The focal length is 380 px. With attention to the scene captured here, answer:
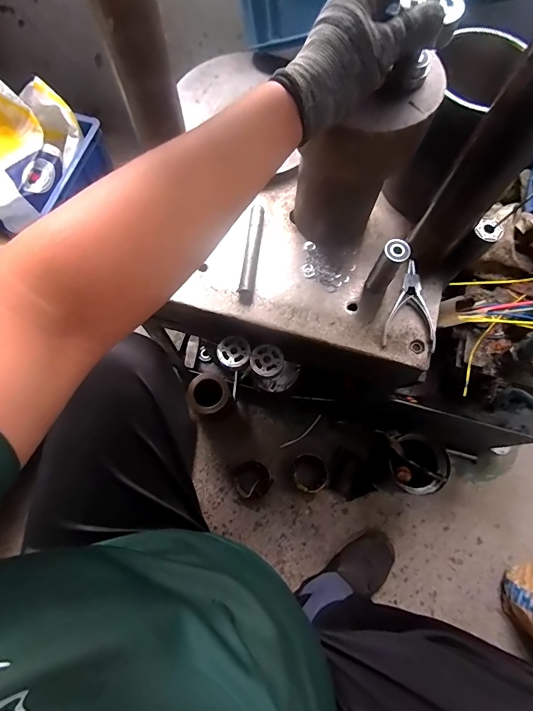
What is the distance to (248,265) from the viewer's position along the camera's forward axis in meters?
0.539

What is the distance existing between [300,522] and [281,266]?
0.571 metres

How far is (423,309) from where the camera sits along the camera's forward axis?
53.9 cm

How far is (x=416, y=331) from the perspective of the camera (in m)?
0.535

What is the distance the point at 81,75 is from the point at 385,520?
1.405 meters

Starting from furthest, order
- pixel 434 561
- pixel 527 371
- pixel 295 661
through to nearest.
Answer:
pixel 434 561
pixel 527 371
pixel 295 661

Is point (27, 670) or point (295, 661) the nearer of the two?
point (27, 670)

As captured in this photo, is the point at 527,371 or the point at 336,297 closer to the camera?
the point at 336,297

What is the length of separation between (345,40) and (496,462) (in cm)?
92.2

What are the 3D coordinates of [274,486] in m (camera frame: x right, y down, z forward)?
(0.019, 0.304, 0.888)

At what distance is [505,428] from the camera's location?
698 millimetres

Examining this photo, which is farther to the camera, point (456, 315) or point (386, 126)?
point (456, 315)

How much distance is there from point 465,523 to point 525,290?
1.766 ft

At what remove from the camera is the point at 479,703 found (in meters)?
0.415

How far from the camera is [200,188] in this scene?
0.283 m

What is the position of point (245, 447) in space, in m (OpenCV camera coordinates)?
(-0.049, 0.217, 0.905)

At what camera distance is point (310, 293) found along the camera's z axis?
0.552 metres

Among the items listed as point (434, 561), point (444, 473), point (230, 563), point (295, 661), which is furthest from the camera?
point (434, 561)

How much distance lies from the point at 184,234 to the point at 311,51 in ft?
0.596

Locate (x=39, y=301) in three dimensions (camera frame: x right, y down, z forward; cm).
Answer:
(-14.3, -3.4, 24.1)

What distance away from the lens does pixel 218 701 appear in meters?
0.258

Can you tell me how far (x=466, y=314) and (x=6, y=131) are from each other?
1010 mm

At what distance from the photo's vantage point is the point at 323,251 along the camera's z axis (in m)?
0.568
